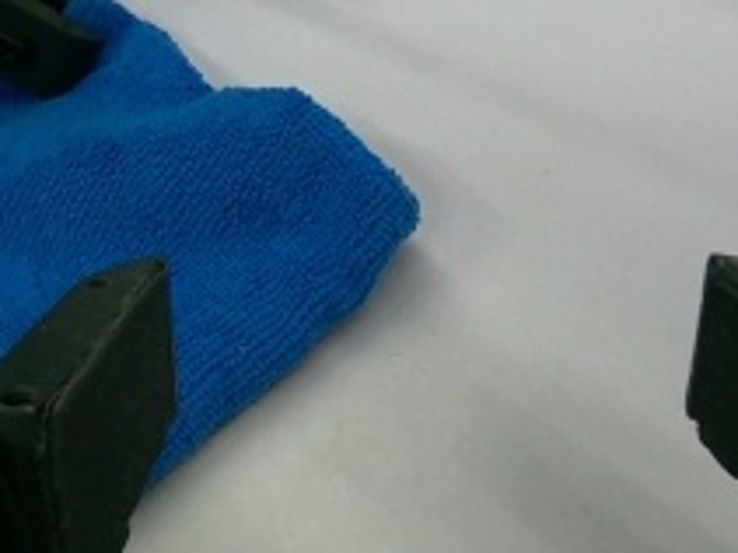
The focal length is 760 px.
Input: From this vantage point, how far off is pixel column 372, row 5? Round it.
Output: 9 in
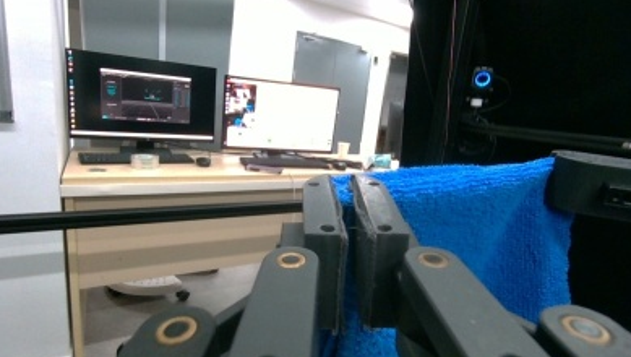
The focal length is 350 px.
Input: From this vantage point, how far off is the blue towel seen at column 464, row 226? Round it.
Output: 6 in
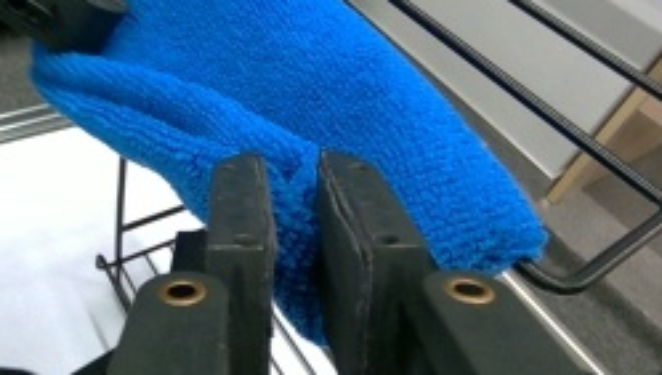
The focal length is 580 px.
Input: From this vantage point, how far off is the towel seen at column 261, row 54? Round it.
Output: 6 in
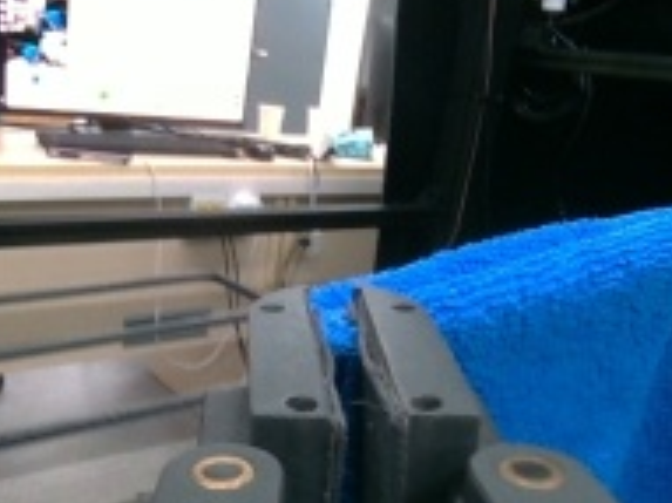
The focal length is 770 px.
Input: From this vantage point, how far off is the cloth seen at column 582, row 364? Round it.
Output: 6 in
